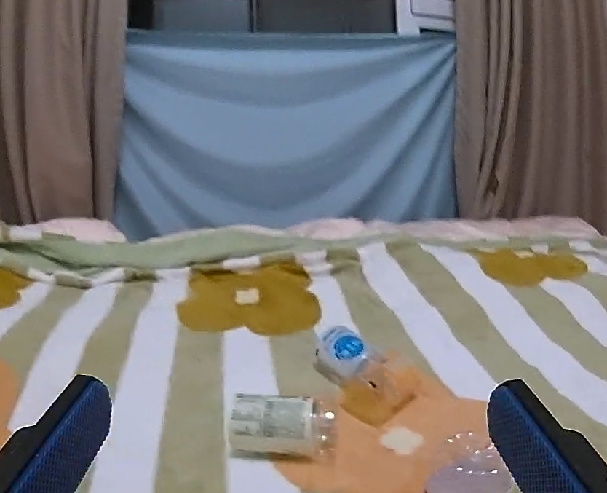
Out of the surface at (152, 92) and the surface at (276, 351), which is closer in?
A) the surface at (152, 92)
B) the surface at (276, 351)
Answer:
B) the surface at (276, 351)
What's the camera depth reading for the surface at (159, 473)?
A) 0.381 m
B) 0.817 m
Answer:
A) 0.381 m
Tell me which of the surface at (118, 32) and the surface at (208, 211) is more distant from the lens.
A) the surface at (118, 32)
B) the surface at (208, 211)
Answer:
B) the surface at (208, 211)
Estimate the camera's range to the surface at (466, 192).
A) 2.100 m
B) 1.271 m
Answer:
B) 1.271 m
Need depth of the surface at (303, 47) from the camera.
A) 2.025 m
B) 1.176 m
Answer:
B) 1.176 m
